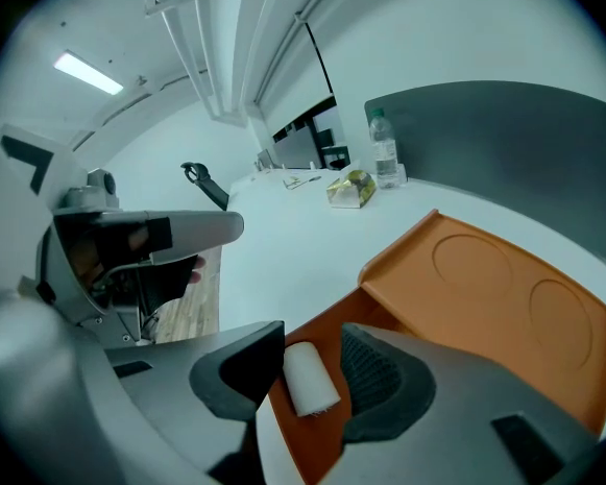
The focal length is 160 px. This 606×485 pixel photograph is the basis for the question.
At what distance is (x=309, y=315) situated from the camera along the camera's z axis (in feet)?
0.669

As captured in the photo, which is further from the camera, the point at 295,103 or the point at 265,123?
the point at 265,123

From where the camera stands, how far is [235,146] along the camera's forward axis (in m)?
2.705

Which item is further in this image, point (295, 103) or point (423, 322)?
point (295, 103)

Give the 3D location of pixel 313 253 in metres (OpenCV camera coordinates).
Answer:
(0.020, 0.022, 0.305)

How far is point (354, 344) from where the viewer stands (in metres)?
0.076

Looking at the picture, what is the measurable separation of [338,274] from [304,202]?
0.354m

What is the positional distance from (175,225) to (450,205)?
0.441 metres

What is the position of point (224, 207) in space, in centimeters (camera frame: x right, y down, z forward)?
(-55.1, -25.1, 105.4)

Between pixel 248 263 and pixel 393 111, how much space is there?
0.534 m

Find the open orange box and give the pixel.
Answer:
(497, 288)

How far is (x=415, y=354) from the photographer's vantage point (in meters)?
0.049

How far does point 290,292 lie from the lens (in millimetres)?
249

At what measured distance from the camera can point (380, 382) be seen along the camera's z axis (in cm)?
5.1

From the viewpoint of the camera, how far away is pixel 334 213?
40.3 cm

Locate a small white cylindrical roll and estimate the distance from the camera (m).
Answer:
[310,379], 0.109 m

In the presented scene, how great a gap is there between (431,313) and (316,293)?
0.159 m

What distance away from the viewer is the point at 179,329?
4.363 feet

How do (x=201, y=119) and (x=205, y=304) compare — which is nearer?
(x=205, y=304)
